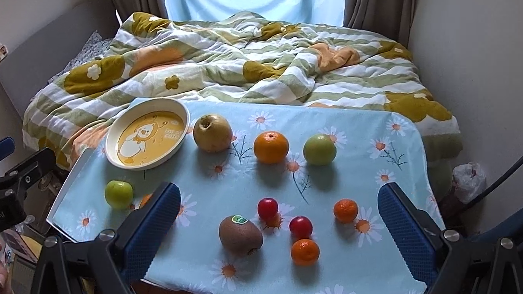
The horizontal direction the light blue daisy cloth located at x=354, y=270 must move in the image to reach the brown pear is left.
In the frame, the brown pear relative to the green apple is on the left.
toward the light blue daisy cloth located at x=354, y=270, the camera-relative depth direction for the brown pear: closer
